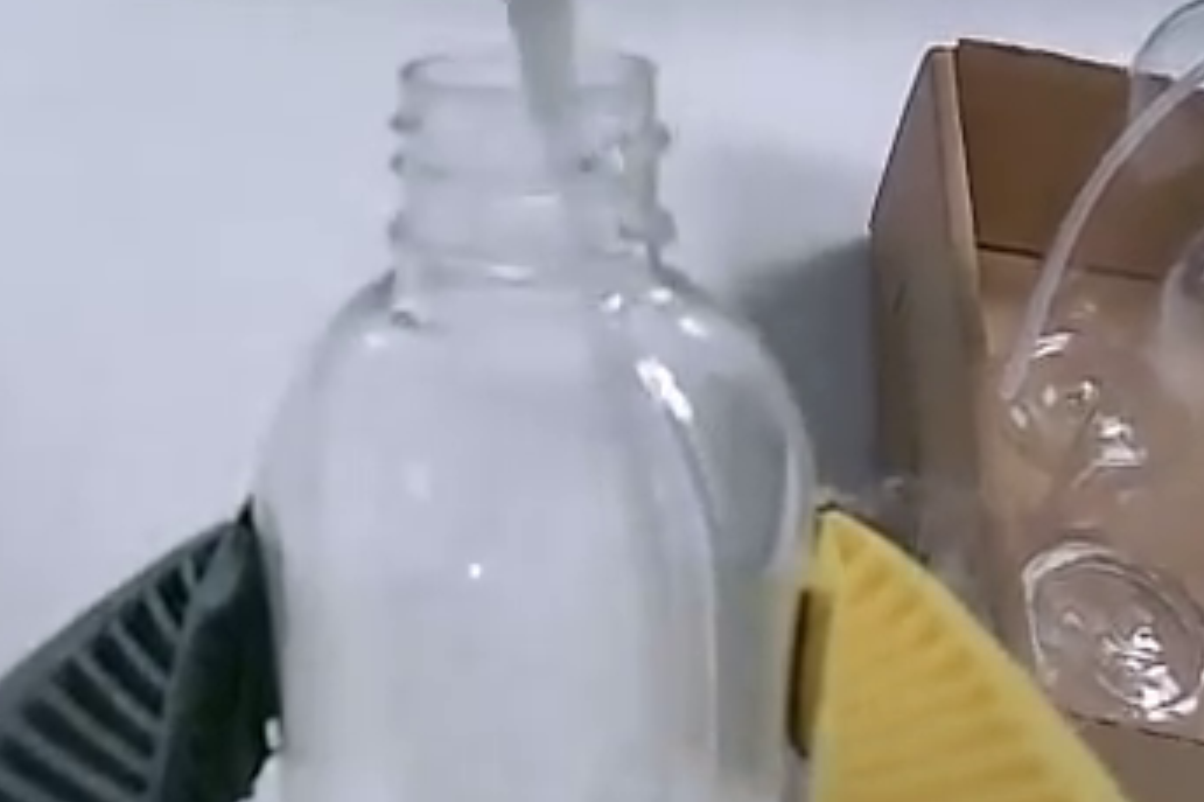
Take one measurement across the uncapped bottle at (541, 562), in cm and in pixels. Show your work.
Real size ~ 3.9 cm
Edges: (271, 562), (796, 562)
Size in pixels = 796 - 271 = 525 px
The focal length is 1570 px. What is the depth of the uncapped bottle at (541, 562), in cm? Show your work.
Depth = focal length * real size / size in pixels = 1570 * 3.9 / 525 = 11.7 cm
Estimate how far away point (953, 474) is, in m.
0.254
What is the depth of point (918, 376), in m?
0.285
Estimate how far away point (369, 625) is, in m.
0.113
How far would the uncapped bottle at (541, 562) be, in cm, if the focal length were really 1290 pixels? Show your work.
Depth = focal length * real size / size in pixels = 1290 * 3.9 / 525 = 9.6 cm
